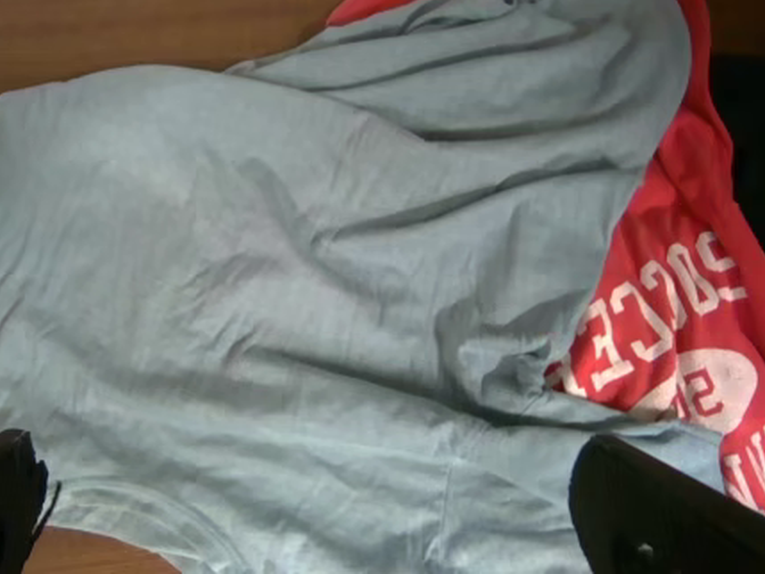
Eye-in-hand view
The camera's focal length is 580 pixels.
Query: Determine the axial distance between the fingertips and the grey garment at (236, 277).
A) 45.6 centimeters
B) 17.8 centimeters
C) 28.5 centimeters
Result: C) 28.5 centimeters
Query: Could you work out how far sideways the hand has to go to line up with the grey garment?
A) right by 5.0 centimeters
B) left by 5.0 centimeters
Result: B) left by 5.0 centimeters
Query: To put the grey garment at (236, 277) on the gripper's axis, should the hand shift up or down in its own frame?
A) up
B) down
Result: B) down
